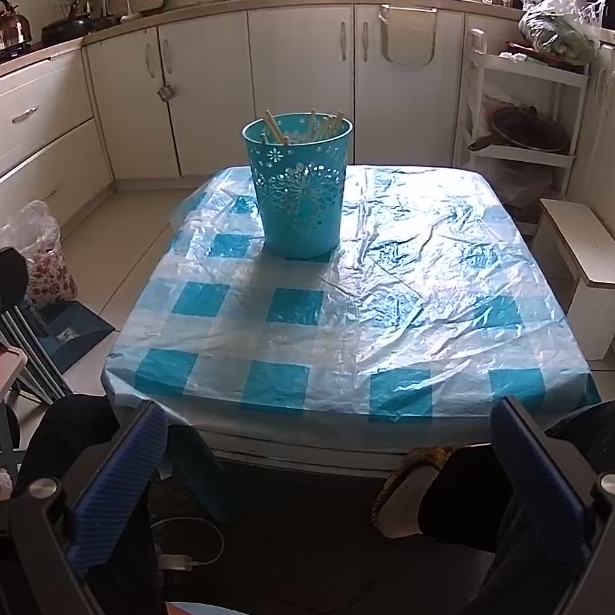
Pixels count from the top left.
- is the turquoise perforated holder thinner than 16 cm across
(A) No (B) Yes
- (B)
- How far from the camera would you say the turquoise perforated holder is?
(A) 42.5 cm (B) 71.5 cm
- (A)
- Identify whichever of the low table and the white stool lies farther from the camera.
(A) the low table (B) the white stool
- (B)
